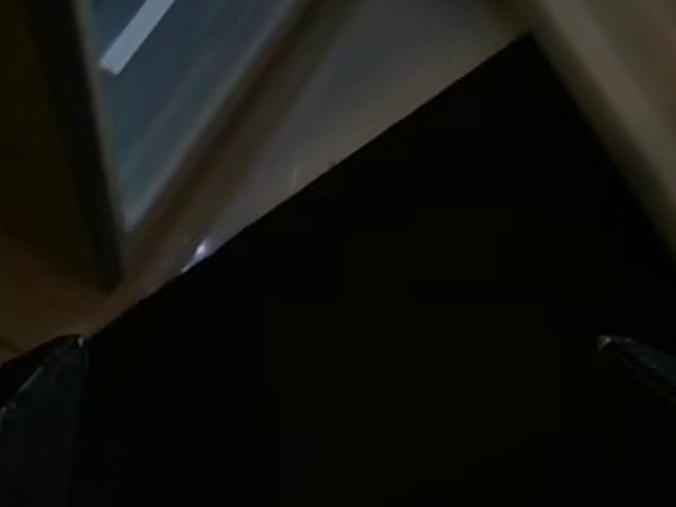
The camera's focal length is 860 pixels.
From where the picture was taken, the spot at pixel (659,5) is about 0.679 m away.
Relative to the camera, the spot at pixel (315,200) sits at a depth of 0.749 m.
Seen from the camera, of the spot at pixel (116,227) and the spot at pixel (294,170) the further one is the spot at pixel (294,170).
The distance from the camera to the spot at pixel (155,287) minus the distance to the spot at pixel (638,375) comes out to 0.594 m.
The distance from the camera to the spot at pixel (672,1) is 0.665 m.
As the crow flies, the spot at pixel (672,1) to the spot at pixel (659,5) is 0.015 m.
